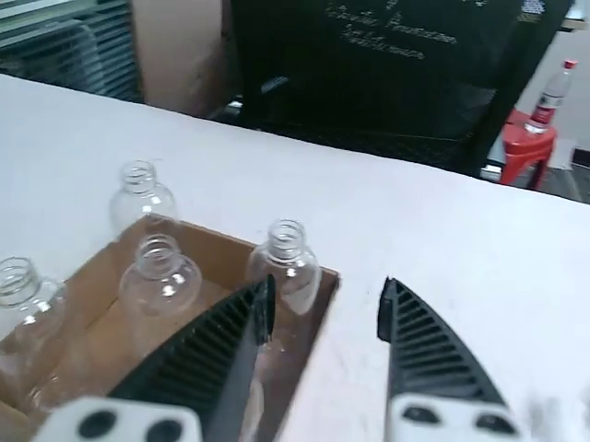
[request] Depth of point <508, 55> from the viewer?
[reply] Maybe 60.7 centimeters.
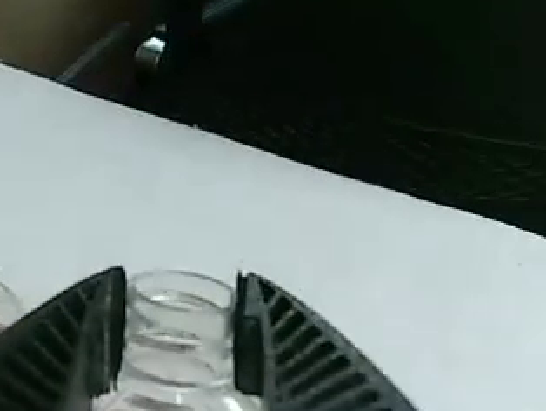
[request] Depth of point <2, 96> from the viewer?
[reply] Maybe 54.2 centimeters.
